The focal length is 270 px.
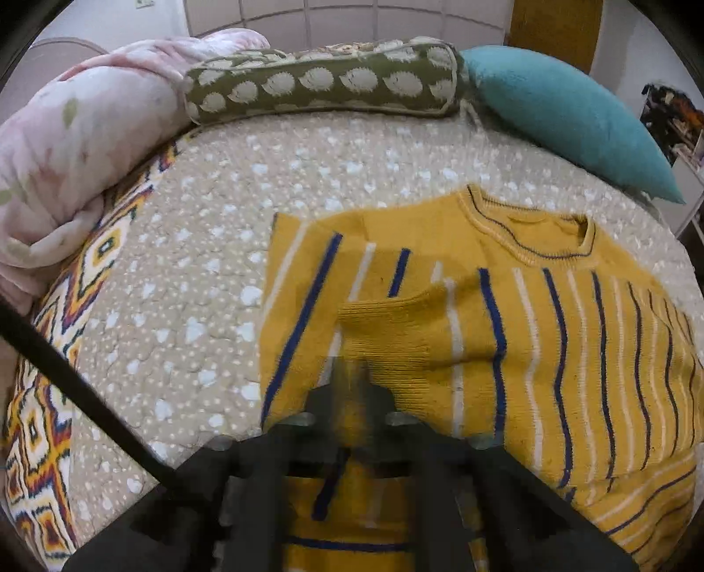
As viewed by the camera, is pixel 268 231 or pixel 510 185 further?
pixel 510 185

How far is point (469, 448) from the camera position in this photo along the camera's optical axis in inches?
2.54

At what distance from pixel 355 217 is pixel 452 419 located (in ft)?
0.455

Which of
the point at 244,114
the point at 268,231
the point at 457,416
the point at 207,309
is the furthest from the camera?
the point at 244,114

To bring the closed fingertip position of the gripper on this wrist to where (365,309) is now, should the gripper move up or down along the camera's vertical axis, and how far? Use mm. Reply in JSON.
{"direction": "up", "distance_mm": 28}

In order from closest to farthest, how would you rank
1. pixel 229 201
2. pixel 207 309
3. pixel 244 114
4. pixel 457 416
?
pixel 457 416, pixel 207 309, pixel 229 201, pixel 244 114

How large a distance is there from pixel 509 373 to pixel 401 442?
82 millimetres

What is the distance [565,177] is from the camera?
228mm

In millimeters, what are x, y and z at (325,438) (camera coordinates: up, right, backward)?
(-45, -8, -76)

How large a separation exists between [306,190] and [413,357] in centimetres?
17.0

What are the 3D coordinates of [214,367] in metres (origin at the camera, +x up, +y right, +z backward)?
(-0.043, -0.080, -0.143)

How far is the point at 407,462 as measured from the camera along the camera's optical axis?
0.066 metres

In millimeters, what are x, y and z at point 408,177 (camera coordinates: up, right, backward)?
(109, 54, -230)

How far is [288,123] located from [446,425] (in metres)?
0.368

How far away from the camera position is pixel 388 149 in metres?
0.258

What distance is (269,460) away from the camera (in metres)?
0.061

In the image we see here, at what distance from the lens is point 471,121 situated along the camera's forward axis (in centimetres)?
30.3

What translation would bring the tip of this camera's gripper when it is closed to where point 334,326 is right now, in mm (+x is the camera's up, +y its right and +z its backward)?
(19, -8, -7)

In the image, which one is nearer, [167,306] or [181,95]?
[167,306]

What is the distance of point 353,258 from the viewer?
6.02 inches

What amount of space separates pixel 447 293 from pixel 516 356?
0.050 meters

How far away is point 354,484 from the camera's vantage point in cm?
9.9

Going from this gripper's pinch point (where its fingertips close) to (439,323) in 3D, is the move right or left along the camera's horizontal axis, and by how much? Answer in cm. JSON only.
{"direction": "right", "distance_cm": 4.4}

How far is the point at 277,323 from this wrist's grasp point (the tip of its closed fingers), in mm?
43

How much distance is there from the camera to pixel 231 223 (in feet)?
0.672

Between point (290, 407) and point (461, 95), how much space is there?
38.5 cm
